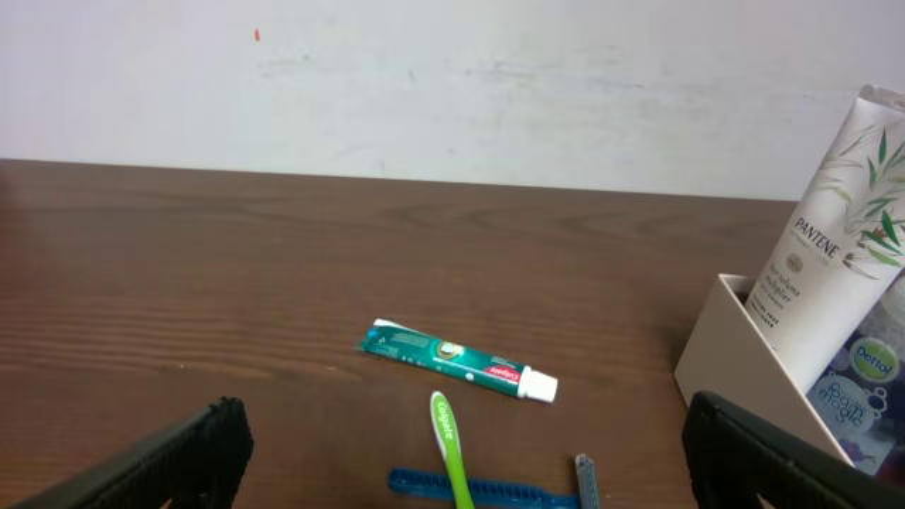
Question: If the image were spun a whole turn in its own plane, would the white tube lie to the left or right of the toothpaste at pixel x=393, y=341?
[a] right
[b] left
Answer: [a] right

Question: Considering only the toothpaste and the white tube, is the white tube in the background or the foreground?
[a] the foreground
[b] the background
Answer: [a] the foreground

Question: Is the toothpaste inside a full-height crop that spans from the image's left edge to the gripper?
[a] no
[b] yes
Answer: [b] yes

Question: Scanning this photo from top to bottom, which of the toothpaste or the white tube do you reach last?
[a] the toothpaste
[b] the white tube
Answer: [a] the toothpaste

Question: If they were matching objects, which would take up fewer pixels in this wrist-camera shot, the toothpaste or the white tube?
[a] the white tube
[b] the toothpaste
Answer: [b] the toothpaste

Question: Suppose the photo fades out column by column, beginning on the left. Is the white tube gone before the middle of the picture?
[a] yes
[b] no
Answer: [b] no

